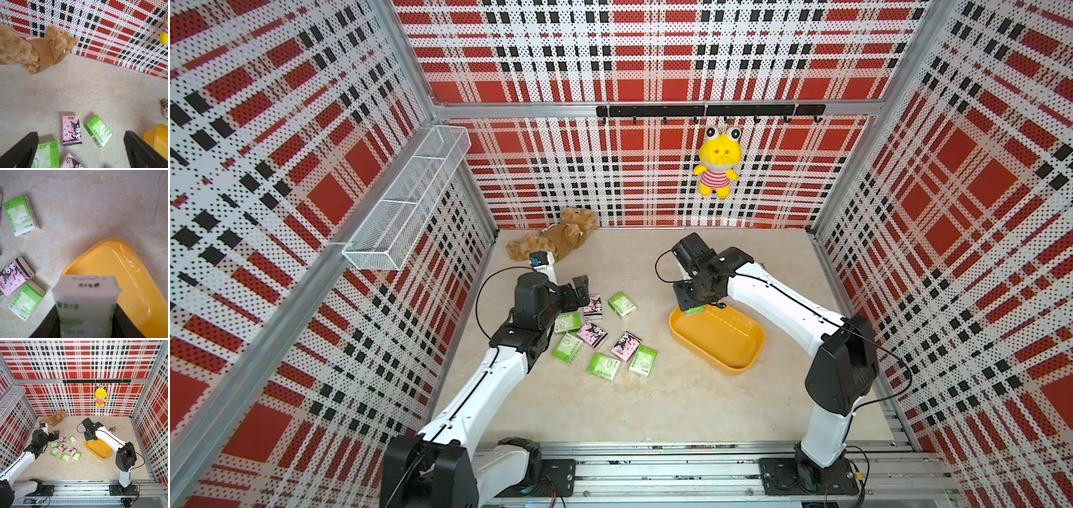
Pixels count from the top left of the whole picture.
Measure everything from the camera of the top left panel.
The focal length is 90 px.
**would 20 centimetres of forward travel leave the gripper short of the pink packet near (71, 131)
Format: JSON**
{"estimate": false}

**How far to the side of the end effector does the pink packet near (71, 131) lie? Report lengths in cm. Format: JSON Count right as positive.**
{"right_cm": -2.4}

